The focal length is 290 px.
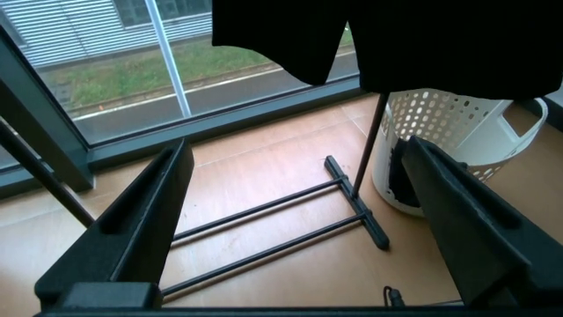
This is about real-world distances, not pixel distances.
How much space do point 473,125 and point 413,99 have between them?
239 millimetres

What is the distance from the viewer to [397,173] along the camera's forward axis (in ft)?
2.99

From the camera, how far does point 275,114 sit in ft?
4.73

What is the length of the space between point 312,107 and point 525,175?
100.2 centimetres

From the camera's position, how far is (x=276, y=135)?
142.2 centimetres

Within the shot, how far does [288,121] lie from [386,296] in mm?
928

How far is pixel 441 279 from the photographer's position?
2.994 ft

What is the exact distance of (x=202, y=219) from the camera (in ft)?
3.56

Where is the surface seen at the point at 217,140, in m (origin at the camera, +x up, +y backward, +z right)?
(0.091, -1.405, -0.295)

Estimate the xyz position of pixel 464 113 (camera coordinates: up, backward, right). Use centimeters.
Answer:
(16.4, -101.2, 66.6)

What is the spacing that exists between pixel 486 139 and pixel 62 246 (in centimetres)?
156.7

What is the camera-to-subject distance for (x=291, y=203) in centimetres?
112.5

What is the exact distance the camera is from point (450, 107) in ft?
3.34

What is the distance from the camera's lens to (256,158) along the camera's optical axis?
131.4 centimetres

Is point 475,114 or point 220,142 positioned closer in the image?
point 475,114

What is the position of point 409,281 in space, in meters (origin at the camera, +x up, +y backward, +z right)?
(-0.391, -0.908, 0.421)

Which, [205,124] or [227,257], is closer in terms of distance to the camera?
[227,257]

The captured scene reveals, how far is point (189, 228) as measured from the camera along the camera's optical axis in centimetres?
105.7

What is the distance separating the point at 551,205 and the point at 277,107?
3.941ft

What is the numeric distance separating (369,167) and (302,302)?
0.62m
